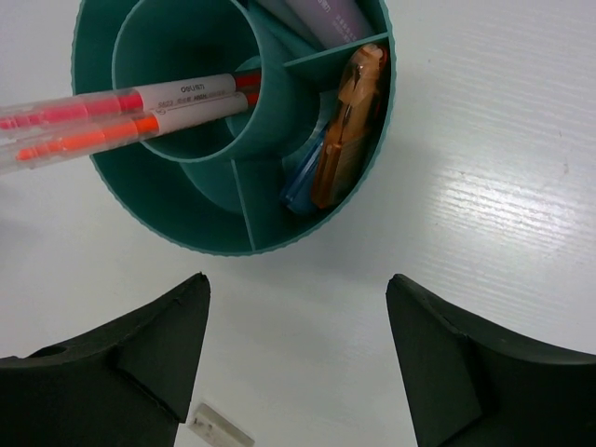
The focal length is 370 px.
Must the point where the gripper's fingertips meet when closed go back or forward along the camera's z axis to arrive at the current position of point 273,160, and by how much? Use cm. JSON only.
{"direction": "forward", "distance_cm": 5.6}

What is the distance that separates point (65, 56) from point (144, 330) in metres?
0.279

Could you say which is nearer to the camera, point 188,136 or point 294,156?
point 188,136

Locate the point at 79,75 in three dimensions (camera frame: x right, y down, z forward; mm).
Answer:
(-106, -72, 171)

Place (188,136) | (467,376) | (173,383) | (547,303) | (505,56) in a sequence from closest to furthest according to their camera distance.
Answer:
(467,376)
(173,383)
(188,136)
(505,56)
(547,303)

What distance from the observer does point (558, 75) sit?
204 mm

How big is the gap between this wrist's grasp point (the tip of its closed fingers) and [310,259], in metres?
0.110

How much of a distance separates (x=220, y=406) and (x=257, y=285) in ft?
0.379

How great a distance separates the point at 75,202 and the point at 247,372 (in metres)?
0.196

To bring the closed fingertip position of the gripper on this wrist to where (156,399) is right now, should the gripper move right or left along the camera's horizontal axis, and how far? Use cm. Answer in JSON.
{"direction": "left", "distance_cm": 3.5}

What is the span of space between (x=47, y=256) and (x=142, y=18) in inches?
10.36

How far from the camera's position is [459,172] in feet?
0.740

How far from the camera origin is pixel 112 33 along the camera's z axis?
17.6cm

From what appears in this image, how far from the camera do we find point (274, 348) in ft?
0.918

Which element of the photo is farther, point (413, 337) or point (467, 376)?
point (413, 337)

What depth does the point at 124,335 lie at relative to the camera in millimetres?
84

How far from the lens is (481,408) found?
0.237ft

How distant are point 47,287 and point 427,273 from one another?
32.0 cm

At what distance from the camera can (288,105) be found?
0.160 meters

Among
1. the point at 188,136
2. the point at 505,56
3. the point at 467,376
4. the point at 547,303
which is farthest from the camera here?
the point at 547,303

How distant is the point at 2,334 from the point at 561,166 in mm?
479

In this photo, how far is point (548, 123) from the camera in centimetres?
20.9

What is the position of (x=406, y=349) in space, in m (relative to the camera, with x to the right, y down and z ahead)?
(0.034, 0.041, 0.123)

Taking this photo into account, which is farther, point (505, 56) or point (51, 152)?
point (505, 56)

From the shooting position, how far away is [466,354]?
79mm

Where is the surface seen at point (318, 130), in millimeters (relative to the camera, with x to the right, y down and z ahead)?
(8, -58, 219)

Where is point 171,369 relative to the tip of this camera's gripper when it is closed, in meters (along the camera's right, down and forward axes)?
(-0.035, 0.019, -0.044)
